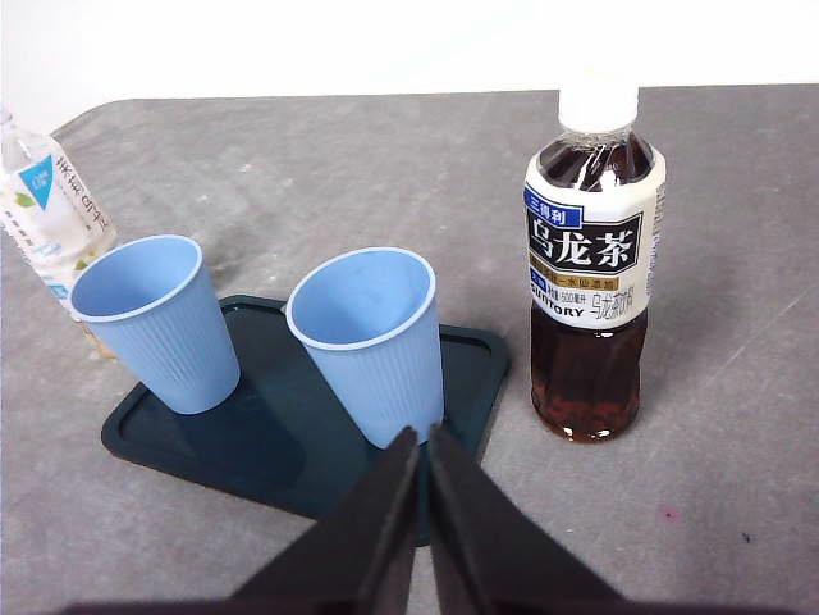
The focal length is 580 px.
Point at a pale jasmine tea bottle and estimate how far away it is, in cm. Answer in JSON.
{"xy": [47, 204], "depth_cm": 40.1}
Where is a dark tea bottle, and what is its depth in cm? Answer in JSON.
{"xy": [594, 269], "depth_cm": 24.9}
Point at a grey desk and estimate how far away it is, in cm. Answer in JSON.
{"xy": [715, 423], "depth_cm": 33.6}
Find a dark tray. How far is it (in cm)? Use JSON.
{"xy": [181, 441], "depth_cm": 39.4}
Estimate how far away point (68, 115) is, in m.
0.952
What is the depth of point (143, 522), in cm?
35.7
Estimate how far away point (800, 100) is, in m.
0.575
